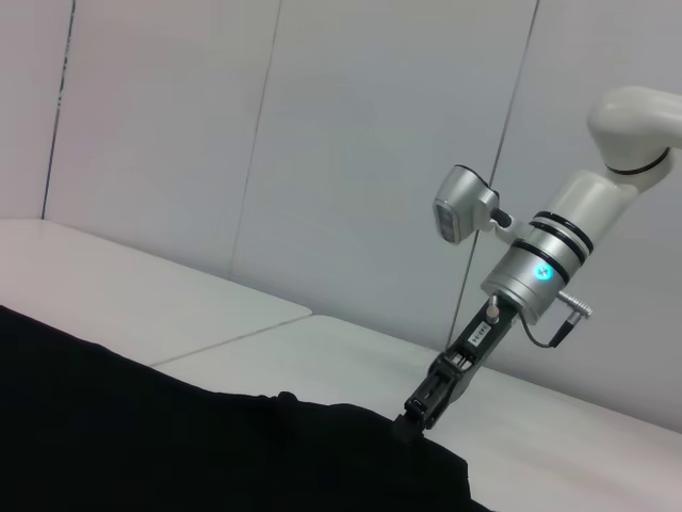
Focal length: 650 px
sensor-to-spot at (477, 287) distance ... 84.5 cm.
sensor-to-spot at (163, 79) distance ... 99.4 cm.
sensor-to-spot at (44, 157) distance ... 107.1 cm.
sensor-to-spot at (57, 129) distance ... 108.0 cm.
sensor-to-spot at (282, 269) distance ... 95.4 cm.
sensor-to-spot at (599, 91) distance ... 76.6 cm.
